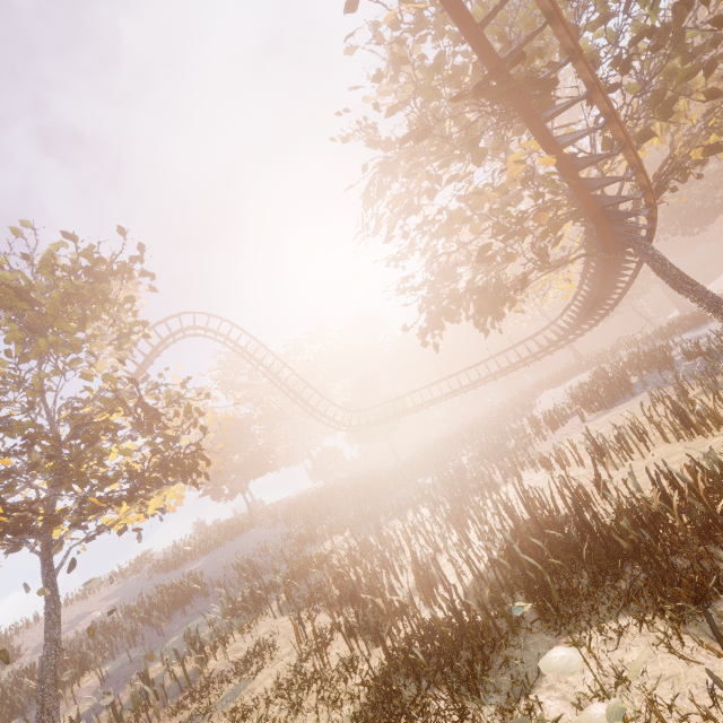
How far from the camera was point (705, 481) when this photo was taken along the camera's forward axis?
25.6 ft

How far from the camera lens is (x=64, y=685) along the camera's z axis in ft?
54.3

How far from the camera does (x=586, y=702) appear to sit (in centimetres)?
509

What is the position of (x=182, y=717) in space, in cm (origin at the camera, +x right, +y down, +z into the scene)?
(-484, 964, 978)

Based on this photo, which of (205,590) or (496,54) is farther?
(205,590)

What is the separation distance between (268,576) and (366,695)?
45.0 ft

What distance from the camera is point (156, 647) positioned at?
16.0 metres

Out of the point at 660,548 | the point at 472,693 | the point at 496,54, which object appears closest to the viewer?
the point at 472,693

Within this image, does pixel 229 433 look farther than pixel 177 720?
Yes

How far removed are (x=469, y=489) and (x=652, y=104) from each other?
45.0 ft

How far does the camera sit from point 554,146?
9.77 m

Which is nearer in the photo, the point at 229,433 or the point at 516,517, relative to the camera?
the point at 516,517

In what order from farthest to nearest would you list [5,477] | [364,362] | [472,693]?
[364,362] > [5,477] > [472,693]

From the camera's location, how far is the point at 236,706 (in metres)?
8.52

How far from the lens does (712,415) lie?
38.7 feet

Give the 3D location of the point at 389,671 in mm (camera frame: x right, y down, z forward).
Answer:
(562, 6293, 7336)

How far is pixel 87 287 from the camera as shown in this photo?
496 inches

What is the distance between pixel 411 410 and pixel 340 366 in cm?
4535

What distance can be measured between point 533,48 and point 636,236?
7289 millimetres

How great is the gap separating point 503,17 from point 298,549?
24.9 meters

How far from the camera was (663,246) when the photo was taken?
6419 cm

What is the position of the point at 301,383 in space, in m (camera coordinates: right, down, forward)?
(-8.96, 3.27, 53.59)

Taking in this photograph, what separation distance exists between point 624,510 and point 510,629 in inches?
147
